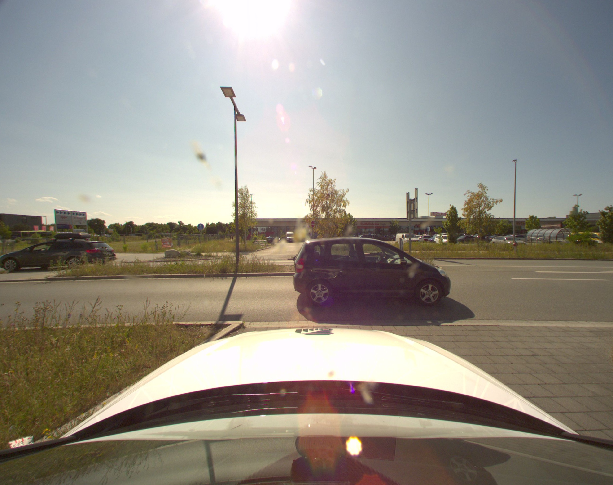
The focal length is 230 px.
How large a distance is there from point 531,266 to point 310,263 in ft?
40.4

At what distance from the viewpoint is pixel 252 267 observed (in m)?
9.36

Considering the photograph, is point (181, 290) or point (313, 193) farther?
point (313, 193)

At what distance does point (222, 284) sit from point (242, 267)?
1.98m

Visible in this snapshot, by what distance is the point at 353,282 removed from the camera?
514 centimetres

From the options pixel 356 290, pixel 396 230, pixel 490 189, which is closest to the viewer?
pixel 356 290

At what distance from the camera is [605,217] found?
2592 centimetres

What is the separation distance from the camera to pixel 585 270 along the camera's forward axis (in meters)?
9.72

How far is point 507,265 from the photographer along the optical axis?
11.6 m

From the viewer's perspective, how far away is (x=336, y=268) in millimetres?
5157

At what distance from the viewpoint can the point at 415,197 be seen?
52.1ft

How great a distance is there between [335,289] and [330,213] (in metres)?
17.8

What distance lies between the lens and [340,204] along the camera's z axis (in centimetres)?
2367

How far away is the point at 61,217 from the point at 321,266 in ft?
64.6

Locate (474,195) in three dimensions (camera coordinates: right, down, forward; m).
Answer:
(16.59, -4.53, 23.25)

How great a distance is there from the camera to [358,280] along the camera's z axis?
203 inches

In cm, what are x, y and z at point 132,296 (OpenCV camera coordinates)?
(-484, 149, 621)

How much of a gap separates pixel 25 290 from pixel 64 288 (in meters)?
0.89

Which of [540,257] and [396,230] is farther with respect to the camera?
[396,230]

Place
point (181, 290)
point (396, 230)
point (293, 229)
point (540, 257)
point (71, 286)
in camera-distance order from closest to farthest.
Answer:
point (181, 290), point (71, 286), point (540, 257), point (396, 230), point (293, 229)

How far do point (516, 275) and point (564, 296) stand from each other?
3038 mm

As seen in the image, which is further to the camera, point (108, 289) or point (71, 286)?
point (71, 286)

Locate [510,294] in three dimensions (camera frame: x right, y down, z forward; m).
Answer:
(5.22, 1.37, 6.01)
